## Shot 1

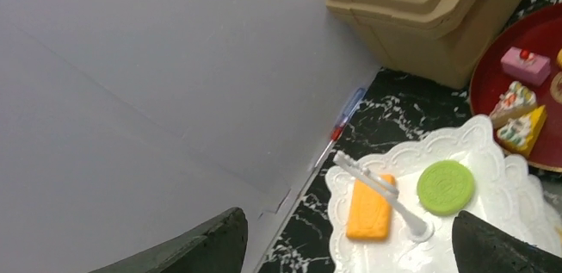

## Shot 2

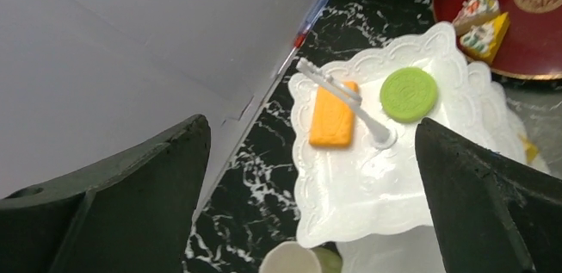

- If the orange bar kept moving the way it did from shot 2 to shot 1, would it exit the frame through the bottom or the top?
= the bottom
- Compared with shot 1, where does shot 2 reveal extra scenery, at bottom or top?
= bottom
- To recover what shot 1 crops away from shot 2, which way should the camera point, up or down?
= down
